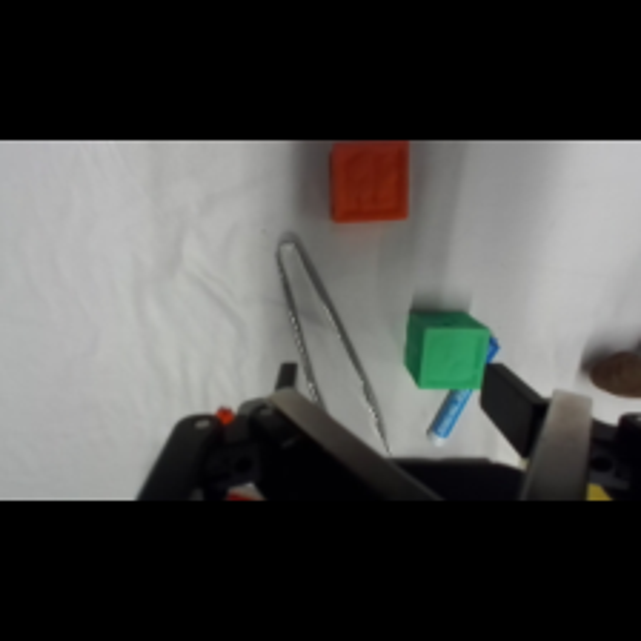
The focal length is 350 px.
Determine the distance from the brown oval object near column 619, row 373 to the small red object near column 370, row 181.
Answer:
Around 281 millimetres.
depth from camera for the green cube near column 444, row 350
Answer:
Around 293 millimetres.
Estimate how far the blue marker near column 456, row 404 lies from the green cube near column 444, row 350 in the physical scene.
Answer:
Around 89 millimetres.
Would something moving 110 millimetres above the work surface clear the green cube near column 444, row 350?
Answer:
Yes.
